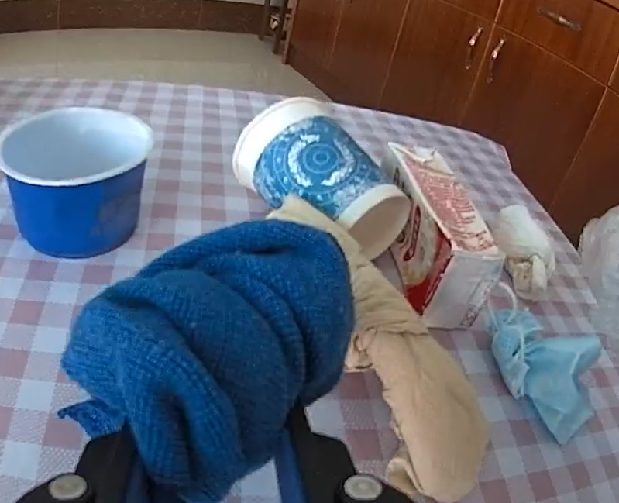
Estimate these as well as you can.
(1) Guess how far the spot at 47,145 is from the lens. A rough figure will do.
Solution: 0.23 m
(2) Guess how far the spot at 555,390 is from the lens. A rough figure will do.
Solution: 0.20 m
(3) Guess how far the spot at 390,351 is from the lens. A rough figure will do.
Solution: 0.18 m
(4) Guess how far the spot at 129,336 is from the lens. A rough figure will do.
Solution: 0.08 m
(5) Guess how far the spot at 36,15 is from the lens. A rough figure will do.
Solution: 1.91 m
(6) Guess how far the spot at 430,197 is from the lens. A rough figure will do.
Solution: 0.25 m
